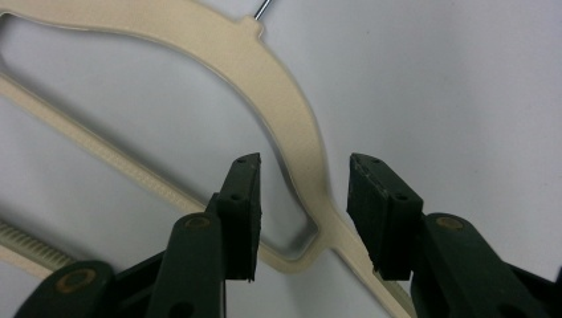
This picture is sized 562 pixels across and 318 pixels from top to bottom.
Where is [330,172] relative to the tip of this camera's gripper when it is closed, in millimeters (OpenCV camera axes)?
(9, -2, -11)

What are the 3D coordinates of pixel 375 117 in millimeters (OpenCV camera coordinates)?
(39, -17, 117)

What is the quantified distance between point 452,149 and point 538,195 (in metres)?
0.047

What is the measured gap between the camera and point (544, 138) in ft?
0.406

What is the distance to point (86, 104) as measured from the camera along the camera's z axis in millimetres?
98

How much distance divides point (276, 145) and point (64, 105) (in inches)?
2.92

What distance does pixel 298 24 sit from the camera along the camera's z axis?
11.0cm

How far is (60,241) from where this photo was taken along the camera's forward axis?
0.108 m

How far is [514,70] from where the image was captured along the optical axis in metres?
0.119

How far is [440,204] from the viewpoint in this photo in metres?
0.119

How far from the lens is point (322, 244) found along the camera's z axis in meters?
0.119

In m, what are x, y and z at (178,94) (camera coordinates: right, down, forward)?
(-0.033, -0.021, 0.094)

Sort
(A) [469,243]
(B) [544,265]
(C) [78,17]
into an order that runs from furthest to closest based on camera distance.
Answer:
(B) [544,265] → (C) [78,17] → (A) [469,243]

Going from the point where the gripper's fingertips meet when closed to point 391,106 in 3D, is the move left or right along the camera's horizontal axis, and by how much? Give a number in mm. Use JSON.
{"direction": "right", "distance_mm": 36}

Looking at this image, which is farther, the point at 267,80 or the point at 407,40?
the point at 407,40

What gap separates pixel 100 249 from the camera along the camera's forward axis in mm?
112

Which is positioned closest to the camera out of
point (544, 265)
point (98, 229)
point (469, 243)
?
point (469, 243)

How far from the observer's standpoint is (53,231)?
0.348 ft

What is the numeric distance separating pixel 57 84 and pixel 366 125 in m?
0.109

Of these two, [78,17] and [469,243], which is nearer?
[469,243]

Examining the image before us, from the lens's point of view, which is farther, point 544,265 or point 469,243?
point 544,265

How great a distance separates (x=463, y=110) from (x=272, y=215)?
0.297ft

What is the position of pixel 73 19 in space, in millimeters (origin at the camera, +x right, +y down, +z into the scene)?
(-63, -42, 87)

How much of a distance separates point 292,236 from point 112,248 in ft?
0.234

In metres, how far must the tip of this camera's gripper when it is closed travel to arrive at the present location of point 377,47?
0.058

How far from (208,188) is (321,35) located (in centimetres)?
7.4

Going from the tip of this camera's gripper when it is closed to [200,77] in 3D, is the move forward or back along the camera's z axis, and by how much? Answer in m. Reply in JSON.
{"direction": "back", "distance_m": 0.020}
